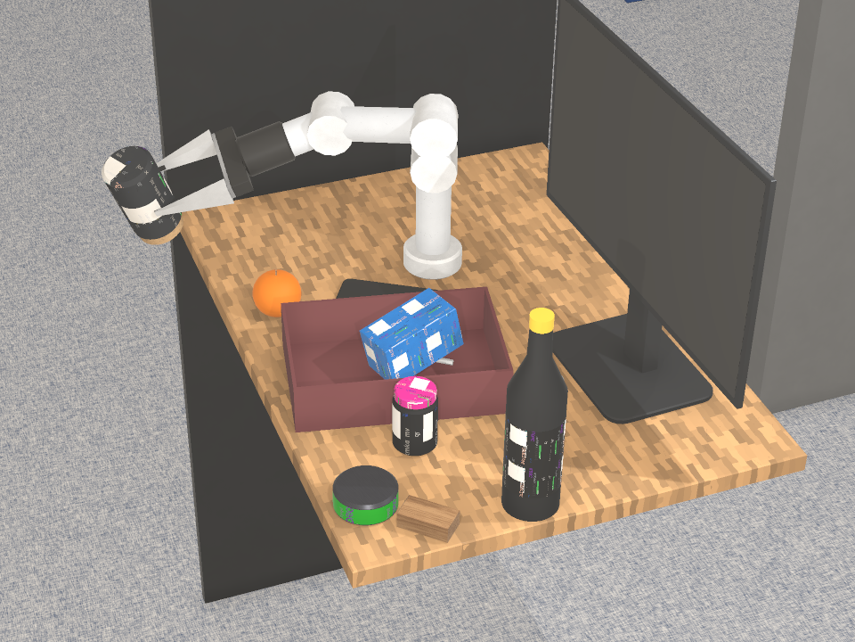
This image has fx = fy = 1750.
### Quick one: depth of the box @ (411,336)?
~2.42 m

### Compute the depth of the point at (679,291) in camera coordinates.
~2.30 m

### Please tell me the depth of the jar @ (415,415) as seen from the camera.
~2.30 m

### From this vantage point, how far off is the monitor @ (654,227)?
~2.33 m

### distance from the monitor @ (654,227) to the jar @ (415,415)?
~0.40 m

### Not the pixel distance, the real one: how far is the box @ (411,336) from the point at (679,291)?
~0.38 m

### Work out how far the point at (535,486) is from the bottle @ (534,427).
~0.10 m

